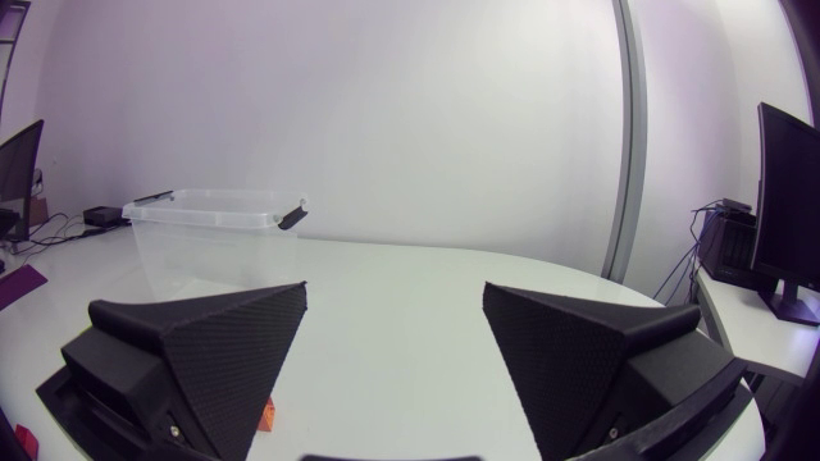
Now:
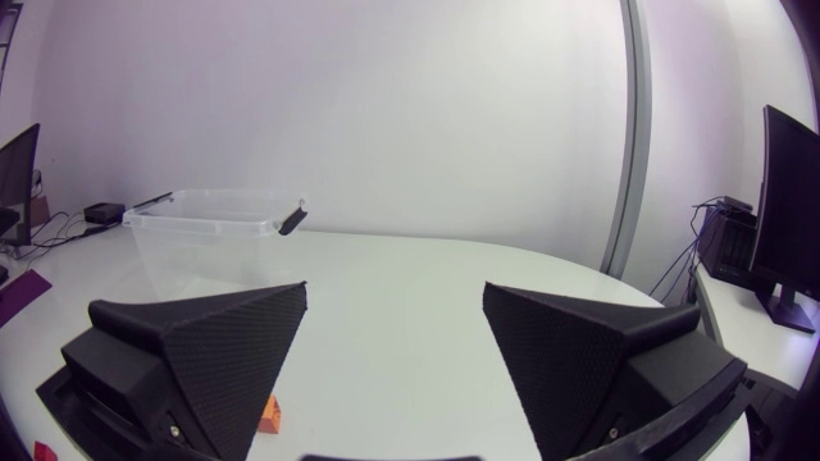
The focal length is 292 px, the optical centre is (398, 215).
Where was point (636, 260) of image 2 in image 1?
[636, 268]
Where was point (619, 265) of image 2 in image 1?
[620, 271]
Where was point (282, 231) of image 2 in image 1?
[282, 225]
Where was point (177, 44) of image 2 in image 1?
[181, 50]
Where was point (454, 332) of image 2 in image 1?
[456, 333]
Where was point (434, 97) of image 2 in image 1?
[434, 106]
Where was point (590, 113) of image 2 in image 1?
[587, 121]
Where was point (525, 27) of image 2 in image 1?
[523, 37]
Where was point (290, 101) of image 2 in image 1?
[291, 109]
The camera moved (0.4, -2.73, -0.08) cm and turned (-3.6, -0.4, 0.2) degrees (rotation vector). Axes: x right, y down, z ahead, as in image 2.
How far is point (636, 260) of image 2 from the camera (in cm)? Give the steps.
Match in image 1: (636, 268)
Lens distortion: too large to triangulate
Depth by eye ≈ 84.3 cm
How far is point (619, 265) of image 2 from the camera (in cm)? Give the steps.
Match in image 1: (620, 271)
Lens distortion: too large to triangulate
Depth by eye ≈ 56.5 cm
